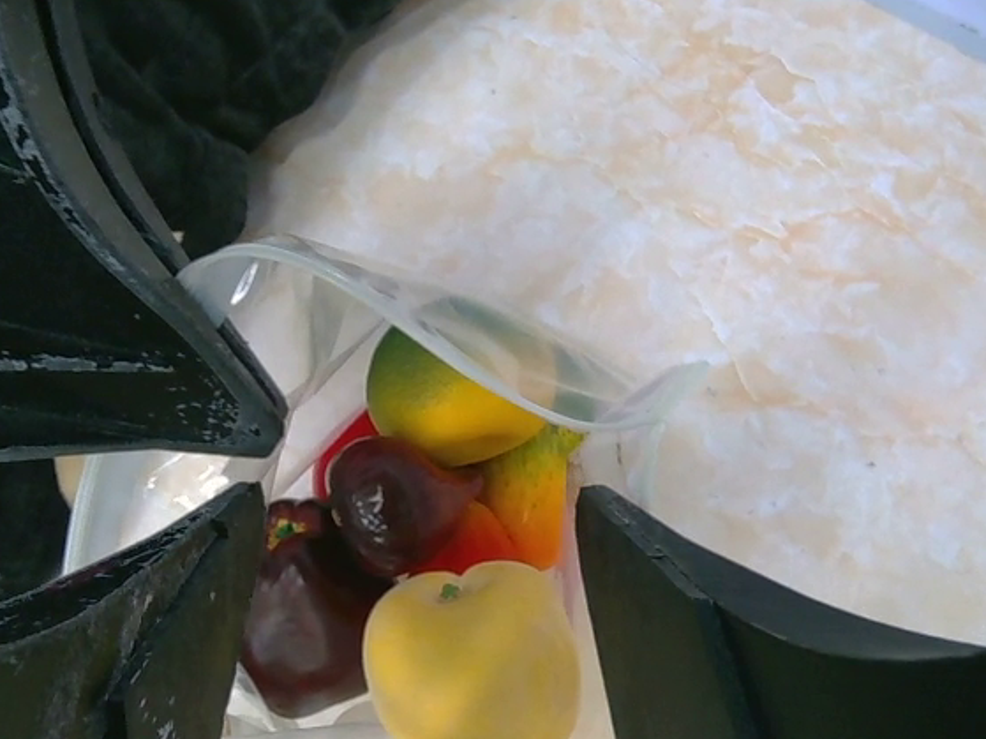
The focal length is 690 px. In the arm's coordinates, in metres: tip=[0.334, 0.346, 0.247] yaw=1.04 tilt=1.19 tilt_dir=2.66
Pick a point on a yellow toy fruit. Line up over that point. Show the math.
Yellow toy fruit: at (471, 662)
Going straight down, the gripper lands at: (461, 552)
Gap right in the picture ≈ 0.007 m
Gap up in the picture ≈ -0.036 m
Picture right, in the arm's axes = (cos(yaw), sin(yaw)) = (cos(1.04), sin(1.04)) = (0.506, 0.862)
Picture up, in the arm's axes = (-sin(yaw), cos(yaw)) = (-0.862, 0.506)
Move = gap right * picture right + gap up * picture up = 0.007 * (0.506, 0.862) + (-0.036) * (-0.862, 0.506) = (0.035, -0.012) m
Target = tip + move = (0.334, 0.346) + (0.035, -0.012) = (0.369, 0.334) m
Distance to move = sqrt(0.035^2 + (-0.012)^2) = 0.037 m
Already lined up (within 0.02 m)? 0.037 >= 0.02, so no
